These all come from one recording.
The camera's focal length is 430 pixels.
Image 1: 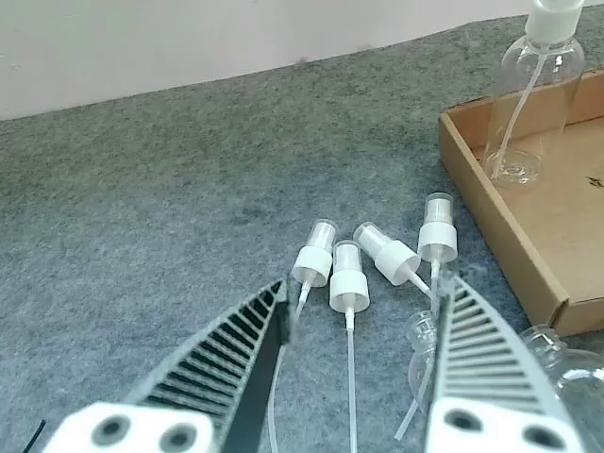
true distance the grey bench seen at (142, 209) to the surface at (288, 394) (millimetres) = 201
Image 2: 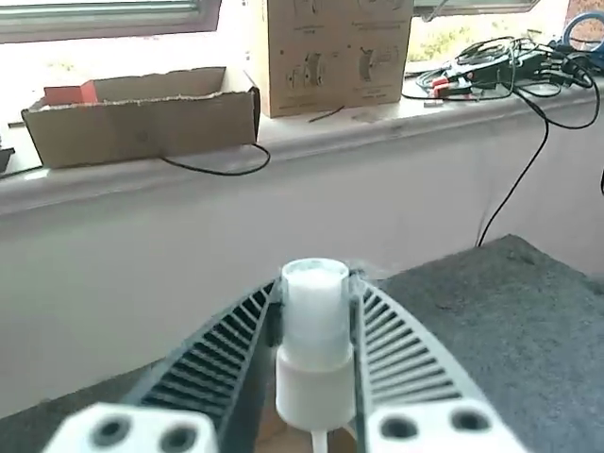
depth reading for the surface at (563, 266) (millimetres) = 699
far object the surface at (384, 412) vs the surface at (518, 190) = surface at (518, 190)
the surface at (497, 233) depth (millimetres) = 723
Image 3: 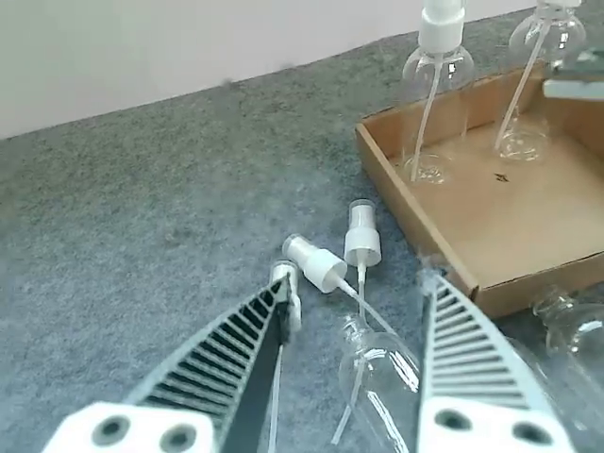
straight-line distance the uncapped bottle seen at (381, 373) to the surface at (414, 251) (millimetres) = 79
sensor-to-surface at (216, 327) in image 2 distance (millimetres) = 112
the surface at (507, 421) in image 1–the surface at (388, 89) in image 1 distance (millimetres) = 349
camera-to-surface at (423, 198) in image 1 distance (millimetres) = 297
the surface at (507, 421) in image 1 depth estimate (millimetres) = 76
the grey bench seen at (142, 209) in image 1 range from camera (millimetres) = 351
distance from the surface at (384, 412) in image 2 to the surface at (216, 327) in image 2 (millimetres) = 51
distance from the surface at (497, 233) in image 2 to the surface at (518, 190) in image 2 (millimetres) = 80
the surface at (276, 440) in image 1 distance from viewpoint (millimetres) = 218
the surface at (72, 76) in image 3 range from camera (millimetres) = 427
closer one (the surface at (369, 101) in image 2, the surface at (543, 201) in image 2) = surface at (369, 101) in image 2
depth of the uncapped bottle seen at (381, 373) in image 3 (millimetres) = 227
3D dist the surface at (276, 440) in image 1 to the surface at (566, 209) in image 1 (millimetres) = 220
